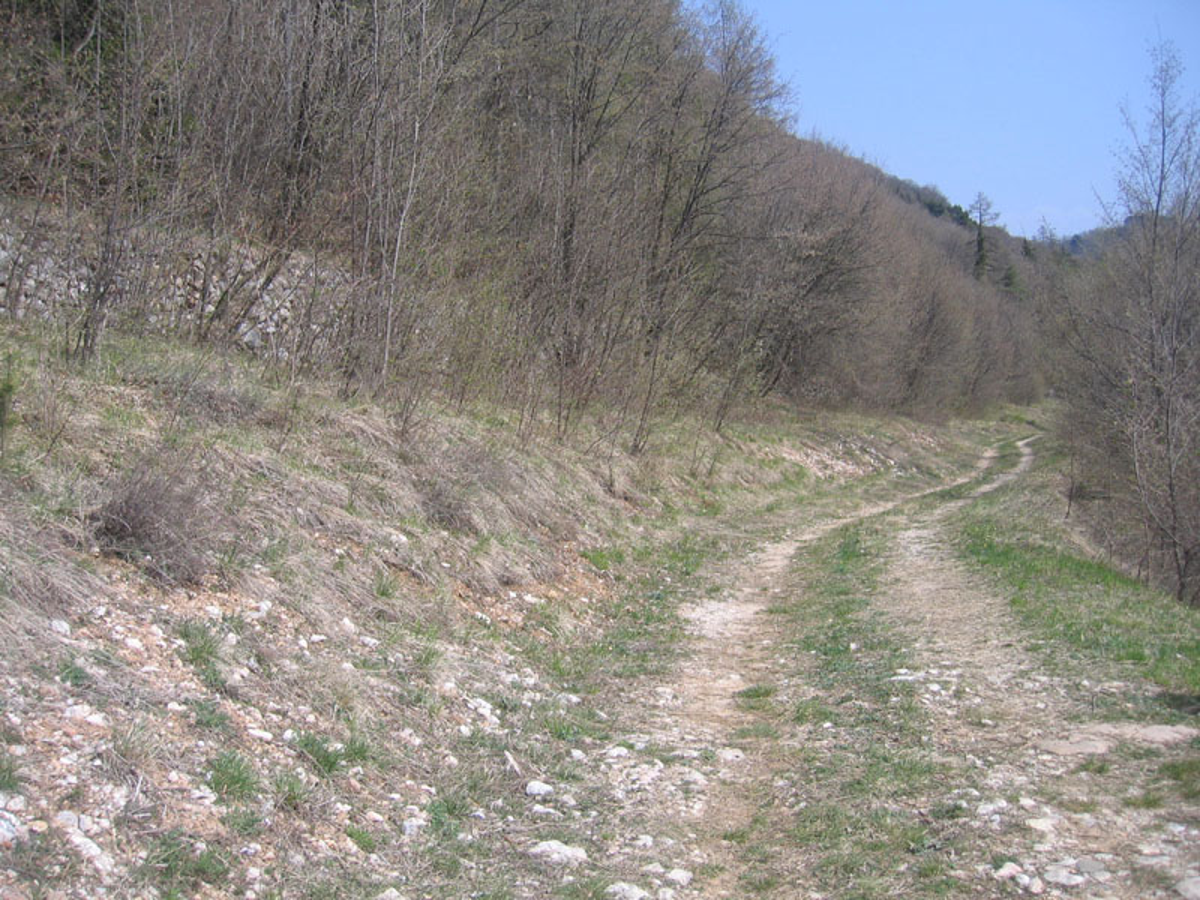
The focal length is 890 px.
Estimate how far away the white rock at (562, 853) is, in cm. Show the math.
Endpoints: (533, 845), (586, 862)
Physical size: about 27.0 cm
Apparent size = sqrt((586 - 533)^2 + (862 - 845)^2) = 56 px
Distance = focal length * physical size / apparent size = 890 * 27.0 / 56 = 429.1 cm
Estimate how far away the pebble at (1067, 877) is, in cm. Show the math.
Endpoints: (1045, 870), (1082, 885)
Physical size: about 17.0 cm
Apparent size = sqrt((1082 - 1045)^2 + (885 - 870)^2) = 40 px
Distance = focal length * physical size / apparent size = 890 * 17.0 / 40 = 378.2 cm
